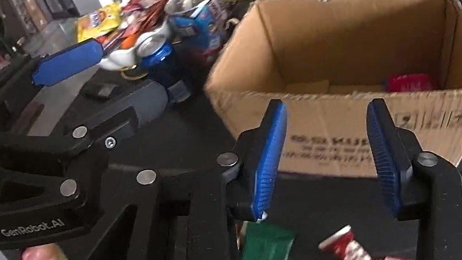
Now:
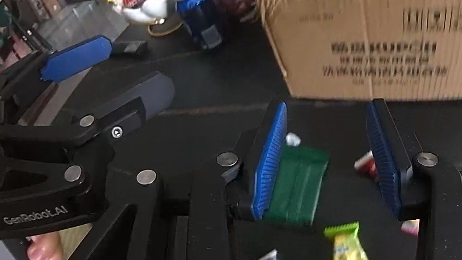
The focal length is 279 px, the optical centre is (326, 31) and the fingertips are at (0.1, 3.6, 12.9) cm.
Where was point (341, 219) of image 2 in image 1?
out of view
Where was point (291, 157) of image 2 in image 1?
[256, 233]
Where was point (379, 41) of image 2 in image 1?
[342, 137]
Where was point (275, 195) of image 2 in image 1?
out of view
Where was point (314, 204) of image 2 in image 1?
out of view
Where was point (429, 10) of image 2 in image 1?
[398, 113]
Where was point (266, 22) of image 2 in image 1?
[219, 110]
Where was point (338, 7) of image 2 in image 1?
[293, 106]
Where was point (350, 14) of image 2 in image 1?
[307, 114]
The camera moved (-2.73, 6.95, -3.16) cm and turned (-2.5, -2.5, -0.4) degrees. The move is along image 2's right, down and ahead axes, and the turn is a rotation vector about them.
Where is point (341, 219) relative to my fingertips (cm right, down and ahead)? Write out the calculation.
Same point in image 1: out of view, so can't triangulate
Depth ≈ 22.5 cm
Right of the camera ≈ 1.4 cm
Down from the camera ≈ 18.2 cm
Offset = (right, down, depth) - fingertips = (1.4, 18.2, 22.5) - (0.1, 3.6, 12.9) = (1.3, 14.6, 9.6) cm
Between the fingers? no
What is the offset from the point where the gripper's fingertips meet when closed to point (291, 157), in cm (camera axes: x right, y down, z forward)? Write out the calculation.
Same point in image 1: (256, 233)
Lens distortion: too large to triangulate
Depth ≈ 27.2 cm
Right of the camera ≈ -3.7 cm
Down from the camera ≈ 13.2 cm
Offset = (right, down, depth) - fingertips = (-3.7, 13.2, 27.2) - (0.1, 3.6, 12.9) = (-3.8, 9.6, 14.3) cm
Between the fingers? no
